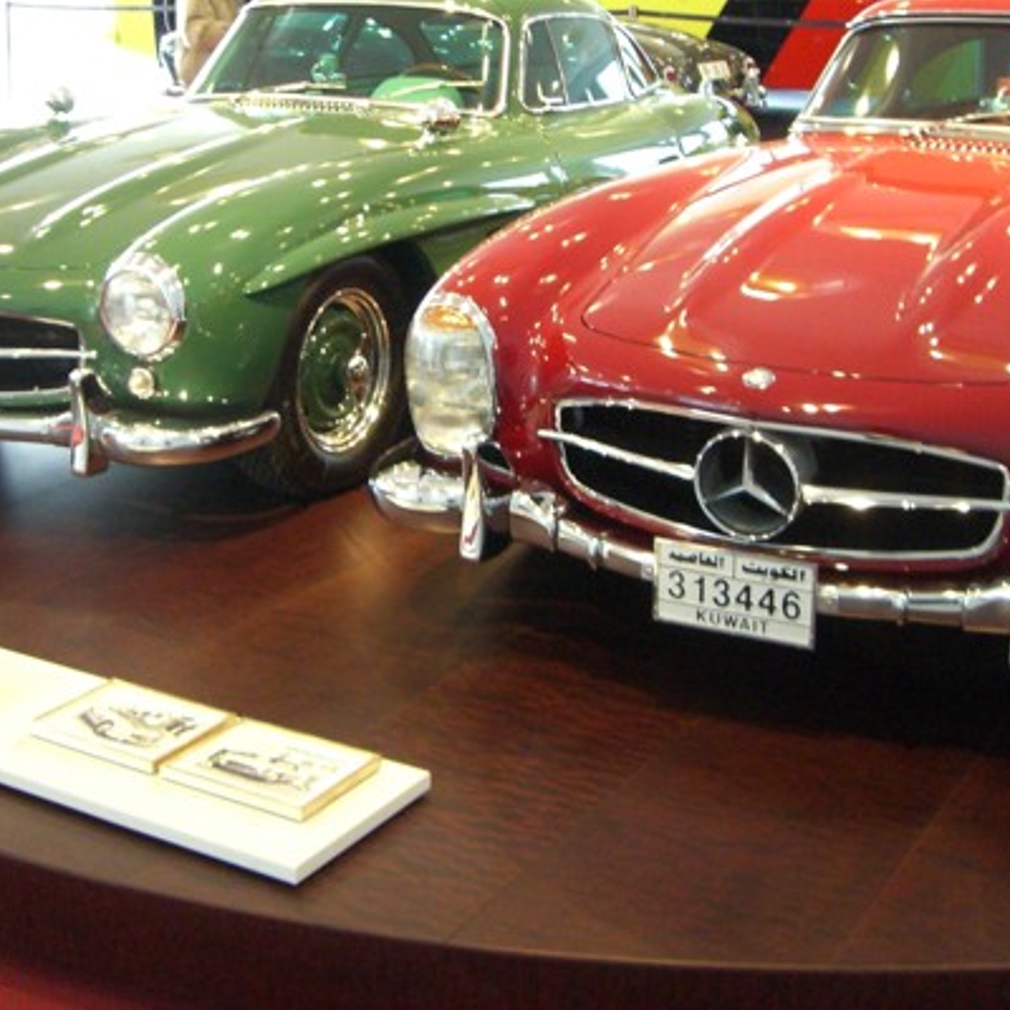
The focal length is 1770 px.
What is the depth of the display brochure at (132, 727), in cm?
320.6
